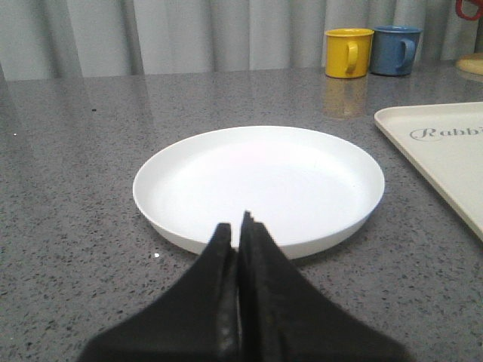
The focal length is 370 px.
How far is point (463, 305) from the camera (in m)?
0.183
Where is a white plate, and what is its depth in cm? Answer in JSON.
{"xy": [306, 182], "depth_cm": 29.8}
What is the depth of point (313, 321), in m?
0.066
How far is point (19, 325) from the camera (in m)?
0.186
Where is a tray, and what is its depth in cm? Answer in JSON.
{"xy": [438, 136], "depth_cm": 36.6}
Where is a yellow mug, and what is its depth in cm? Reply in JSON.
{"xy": [348, 44], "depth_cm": 56.8}
